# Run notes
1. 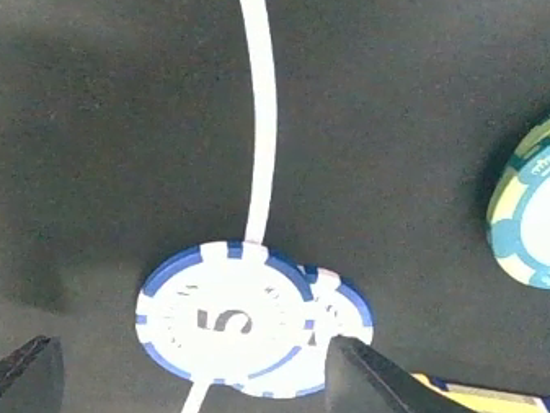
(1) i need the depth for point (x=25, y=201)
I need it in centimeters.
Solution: 14.0 centimetres
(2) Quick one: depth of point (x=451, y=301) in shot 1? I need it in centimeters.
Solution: 17.0 centimetres
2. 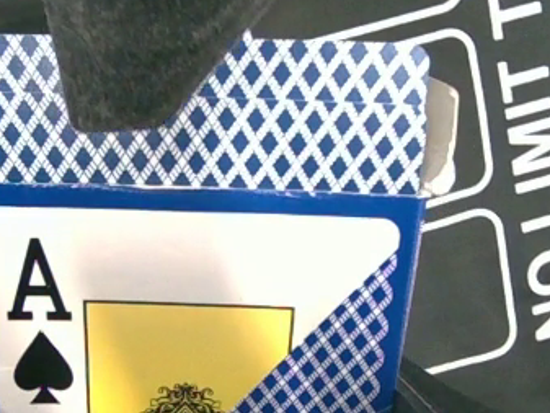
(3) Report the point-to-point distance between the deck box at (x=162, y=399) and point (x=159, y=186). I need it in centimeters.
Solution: 3.3 centimetres
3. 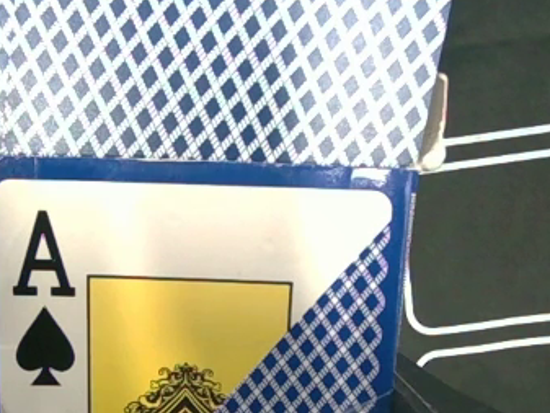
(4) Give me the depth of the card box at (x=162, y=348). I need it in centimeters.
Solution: 10.7 centimetres
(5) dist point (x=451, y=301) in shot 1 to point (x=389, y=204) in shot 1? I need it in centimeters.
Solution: 3.3 centimetres
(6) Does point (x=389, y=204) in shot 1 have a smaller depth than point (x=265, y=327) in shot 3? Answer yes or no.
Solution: no
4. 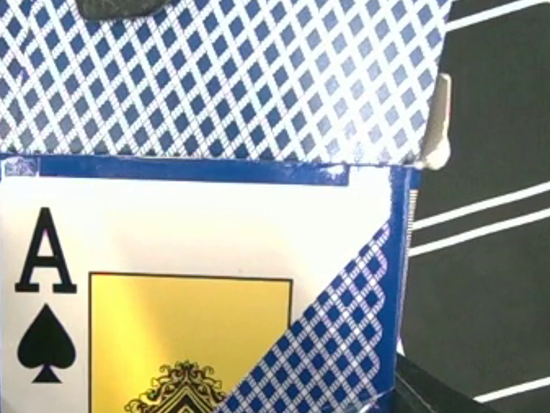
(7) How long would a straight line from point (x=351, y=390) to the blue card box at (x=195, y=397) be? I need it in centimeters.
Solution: 2.4 centimetres
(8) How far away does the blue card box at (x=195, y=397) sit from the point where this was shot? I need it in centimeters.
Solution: 10.9 centimetres
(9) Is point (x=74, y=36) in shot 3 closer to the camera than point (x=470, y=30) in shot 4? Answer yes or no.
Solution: yes
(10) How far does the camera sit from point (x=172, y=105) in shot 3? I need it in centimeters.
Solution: 10.4 centimetres
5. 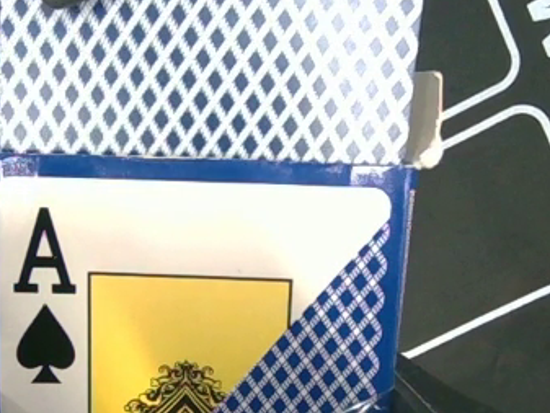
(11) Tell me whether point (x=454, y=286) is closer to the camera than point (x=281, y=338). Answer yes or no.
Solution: no
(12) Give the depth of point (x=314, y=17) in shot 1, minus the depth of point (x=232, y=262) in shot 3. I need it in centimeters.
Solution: 2.1 centimetres
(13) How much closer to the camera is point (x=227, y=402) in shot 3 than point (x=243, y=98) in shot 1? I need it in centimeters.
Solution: 2.5 centimetres
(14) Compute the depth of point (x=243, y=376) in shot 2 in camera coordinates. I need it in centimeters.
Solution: 10.7 centimetres
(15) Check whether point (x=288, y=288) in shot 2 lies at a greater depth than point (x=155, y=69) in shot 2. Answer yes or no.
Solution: yes
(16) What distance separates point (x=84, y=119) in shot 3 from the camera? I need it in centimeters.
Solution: 10.3 centimetres
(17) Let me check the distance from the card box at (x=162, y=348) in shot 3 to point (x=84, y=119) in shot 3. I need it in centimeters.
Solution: 3.7 centimetres
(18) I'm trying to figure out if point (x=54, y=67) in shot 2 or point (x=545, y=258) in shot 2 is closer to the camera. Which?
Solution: point (x=54, y=67) in shot 2
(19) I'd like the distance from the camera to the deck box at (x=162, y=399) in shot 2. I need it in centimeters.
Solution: 10.7 centimetres
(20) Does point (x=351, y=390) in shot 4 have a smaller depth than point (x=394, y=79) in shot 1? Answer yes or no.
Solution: yes
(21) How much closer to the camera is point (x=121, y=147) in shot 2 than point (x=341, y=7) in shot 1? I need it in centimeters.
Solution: 2.8 centimetres
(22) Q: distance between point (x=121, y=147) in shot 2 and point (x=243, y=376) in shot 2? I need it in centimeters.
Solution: 3.9 centimetres
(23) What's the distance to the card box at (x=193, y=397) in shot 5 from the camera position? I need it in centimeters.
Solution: 10.8 centimetres
